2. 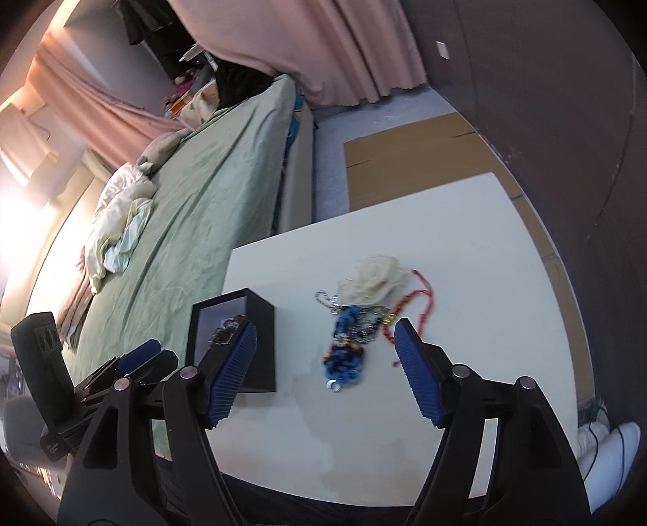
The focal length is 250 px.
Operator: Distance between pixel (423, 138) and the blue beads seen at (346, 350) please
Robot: about 45.6 inches
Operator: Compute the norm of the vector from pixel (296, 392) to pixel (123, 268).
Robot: about 35.9 inches
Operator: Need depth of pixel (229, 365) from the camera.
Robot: about 3.2 inches
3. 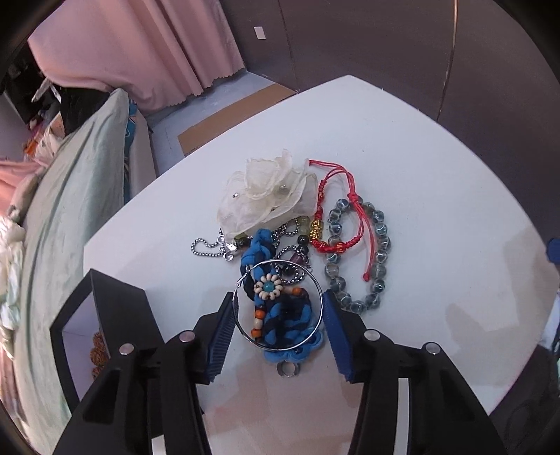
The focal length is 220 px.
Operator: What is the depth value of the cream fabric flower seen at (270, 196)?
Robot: about 5.0 inches
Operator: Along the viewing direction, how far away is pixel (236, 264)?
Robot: about 5.8 inches
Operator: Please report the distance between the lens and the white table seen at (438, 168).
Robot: about 5.5 inches
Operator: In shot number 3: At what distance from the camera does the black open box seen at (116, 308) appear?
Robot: about 4.1 inches
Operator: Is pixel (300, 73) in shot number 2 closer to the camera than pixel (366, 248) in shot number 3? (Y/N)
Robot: N
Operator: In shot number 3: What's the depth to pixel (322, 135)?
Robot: about 7.1 inches
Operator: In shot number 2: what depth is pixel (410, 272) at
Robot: about 10.6 inches
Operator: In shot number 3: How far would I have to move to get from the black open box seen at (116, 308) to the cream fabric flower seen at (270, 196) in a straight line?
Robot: about 4.9 inches
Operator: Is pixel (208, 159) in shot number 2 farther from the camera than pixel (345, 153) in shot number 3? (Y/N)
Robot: Y
